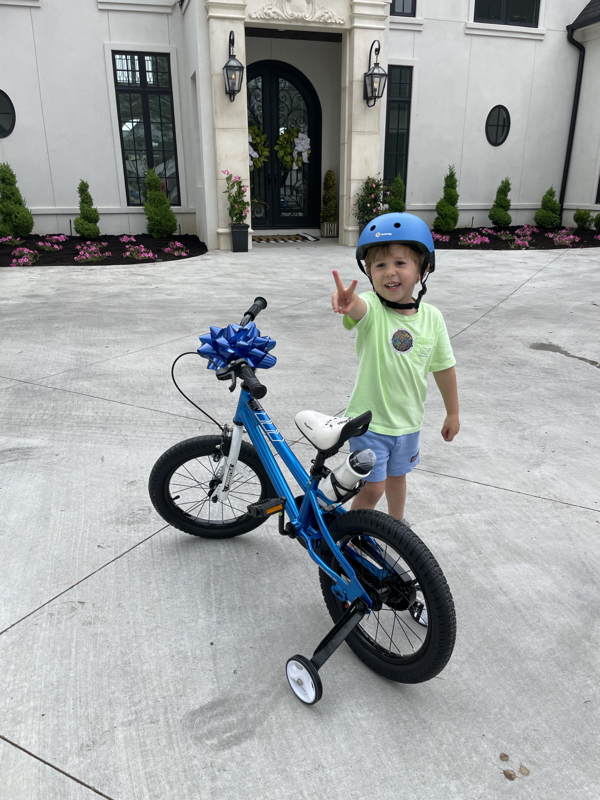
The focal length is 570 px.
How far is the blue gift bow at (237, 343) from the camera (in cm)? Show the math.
Opposite edges: (199, 347), (275, 345)
Actual size ≈ 28.1 cm
Apparent size = √((275 - 199)² + (347 - 345)²) = 76 px
Depth = focal length · actual size / apparent size = 570 · 28.1 / 76 = 210.8 cm
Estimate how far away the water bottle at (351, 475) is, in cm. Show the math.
Opposite edges: (327, 497), (374, 452)
Actual size ≈ 20.4 cm
Apparent size = √((374 - 327)² + (497 - 452)²) = 65 px
Depth = focal length · actual size / apparent size = 570 · 20.4 / 65 = 178.9 cm
